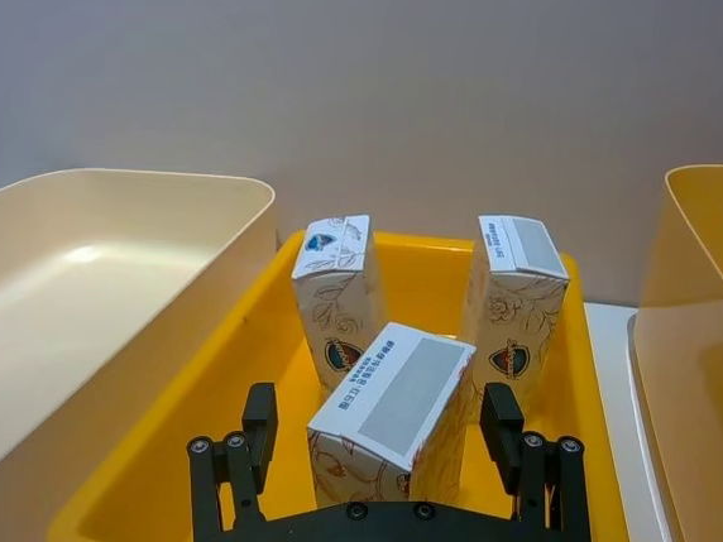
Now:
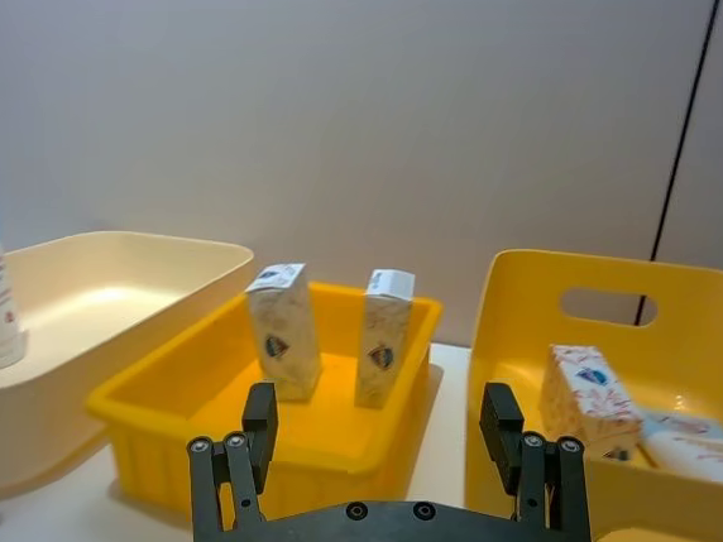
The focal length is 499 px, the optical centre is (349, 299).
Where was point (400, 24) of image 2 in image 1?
out of view
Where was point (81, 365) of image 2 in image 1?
[37, 443]
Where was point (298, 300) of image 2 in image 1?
[371, 281]
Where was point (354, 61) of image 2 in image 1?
out of view
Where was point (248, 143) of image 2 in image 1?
[251, 23]
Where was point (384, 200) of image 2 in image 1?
[466, 99]
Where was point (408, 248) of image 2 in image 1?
[501, 170]
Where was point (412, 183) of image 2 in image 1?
[512, 70]
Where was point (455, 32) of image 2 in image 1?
out of view
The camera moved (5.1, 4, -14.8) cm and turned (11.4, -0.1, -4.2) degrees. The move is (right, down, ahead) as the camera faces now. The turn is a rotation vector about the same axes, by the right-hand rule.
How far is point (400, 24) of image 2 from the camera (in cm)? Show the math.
Same point in image 1: out of view, so can't triangulate
Depth ≈ 43.8 cm
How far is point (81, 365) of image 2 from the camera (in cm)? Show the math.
Same point in image 1: (37, 443)
Lens distortion: small
Without the rotation = (37, 443) rotated by (-11.4, 0.1, 4.2) degrees = (0, 532)
Disparity in y = 532 − 365 = 167 px
Pixels from centre = 532 − 299 = 233 px
Depth = (focal length × move down − pixels from centre × move ahead) / disparity = (499 × 4 − 233 × (-14.8)) / 167 = (1996 − (-3448.4)) / 167 = 5444.4 / 167 = 32.6 cm
